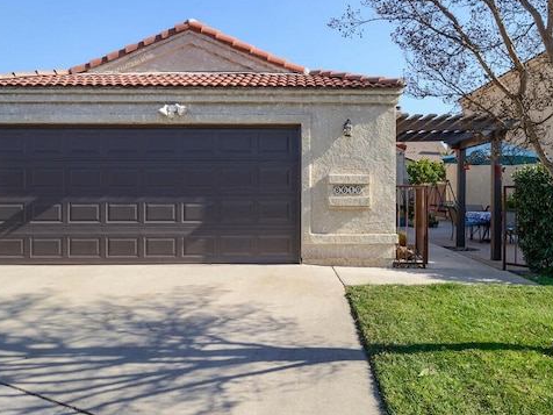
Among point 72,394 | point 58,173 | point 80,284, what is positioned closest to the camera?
point 72,394

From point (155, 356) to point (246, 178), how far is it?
435 centimetres

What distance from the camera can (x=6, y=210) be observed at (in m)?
8.33

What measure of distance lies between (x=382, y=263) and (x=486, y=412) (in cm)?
504

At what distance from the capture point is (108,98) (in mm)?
8083

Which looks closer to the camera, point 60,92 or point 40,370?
point 40,370

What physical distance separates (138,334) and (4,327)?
1590mm

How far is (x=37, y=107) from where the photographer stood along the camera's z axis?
8196mm

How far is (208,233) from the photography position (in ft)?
26.7

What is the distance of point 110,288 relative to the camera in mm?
6691

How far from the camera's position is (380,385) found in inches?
138

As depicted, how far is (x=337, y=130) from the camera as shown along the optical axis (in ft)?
26.1

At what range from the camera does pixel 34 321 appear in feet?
17.4

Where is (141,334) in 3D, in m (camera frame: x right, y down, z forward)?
(-1.43, 1.35, 4.83)

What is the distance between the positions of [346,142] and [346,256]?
209 centimetres

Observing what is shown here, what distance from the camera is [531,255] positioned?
7682 mm

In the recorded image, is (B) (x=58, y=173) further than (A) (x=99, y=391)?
Yes

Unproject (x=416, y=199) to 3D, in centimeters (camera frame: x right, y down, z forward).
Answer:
(275, -16, 846)

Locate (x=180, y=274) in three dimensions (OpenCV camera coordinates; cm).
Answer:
(-158, 111, 744)

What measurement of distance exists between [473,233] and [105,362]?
12.2 meters

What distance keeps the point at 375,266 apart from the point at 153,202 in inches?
167

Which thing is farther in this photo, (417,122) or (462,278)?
(417,122)

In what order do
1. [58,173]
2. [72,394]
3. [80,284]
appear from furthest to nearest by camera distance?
[58,173]
[80,284]
[72,394]
